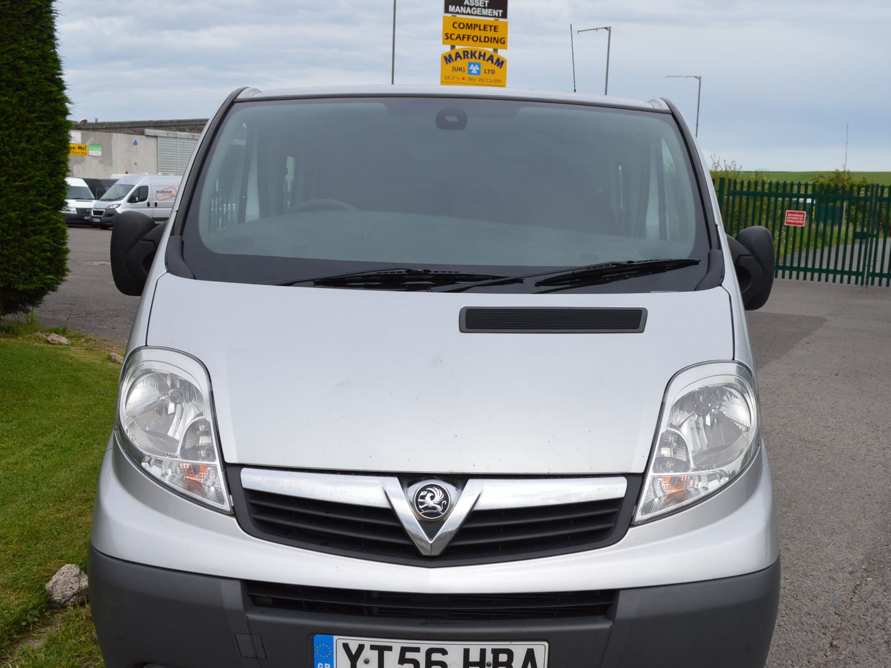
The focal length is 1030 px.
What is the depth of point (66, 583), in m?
3.90
